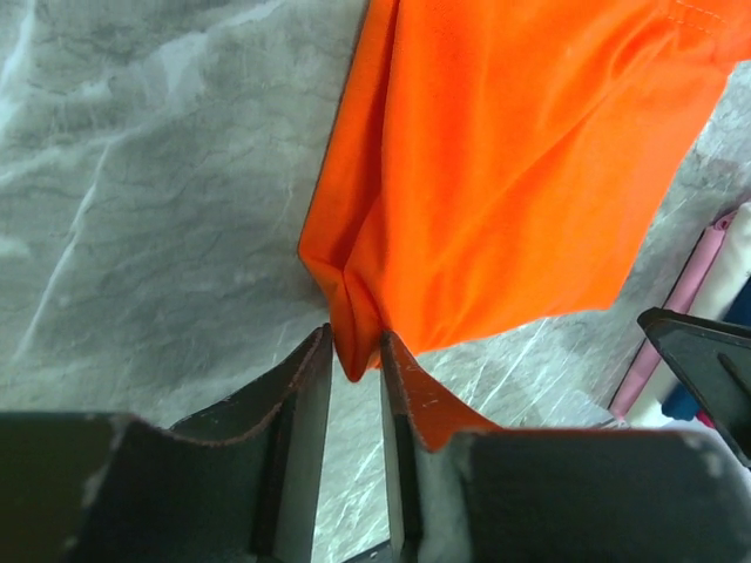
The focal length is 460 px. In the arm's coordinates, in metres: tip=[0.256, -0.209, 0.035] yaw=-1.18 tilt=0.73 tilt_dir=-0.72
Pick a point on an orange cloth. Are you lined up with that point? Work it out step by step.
Orange cloth: pixel (512, 137)
Going straight down, the gripper lands at: (344, 329)
Error right in the picture ≈ 0.067 m
Error up in the picture ≈ 0.053 m
Picture right, in the arm's axes = (cos(yaw), sin(yaw)) = (cos(-1.18), sin(-1.18)) = (0.381, -0.925)
Picture up, in the arm's axes = (-sin(yaw), cos(yaw)) = (0.925, 0.381)
Move = error right * picture right + error up * picture up = 0.067 * (0.381, -0.925) + 0.053 * (0.925, 0.381) = (0.075, -0.042) m
New position = tip + move = (0.256, -0.209) + (0.075, -0.042) = (0.331, -0.251) m
Length of the move = sqrt(0.075^2 + (-0.042)^2) = 0.086 m
Lined up (within 0.02 m)? 0.086 >= 0.02, so no
